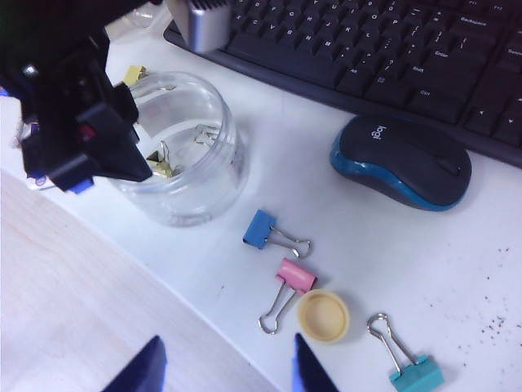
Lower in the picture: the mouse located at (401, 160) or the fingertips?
The fingertips

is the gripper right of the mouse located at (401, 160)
No

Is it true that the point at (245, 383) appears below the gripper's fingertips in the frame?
Yes

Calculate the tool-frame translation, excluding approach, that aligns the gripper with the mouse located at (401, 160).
Right 97 millimetres, down 29 millimetres

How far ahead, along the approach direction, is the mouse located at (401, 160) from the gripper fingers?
164 millimetres

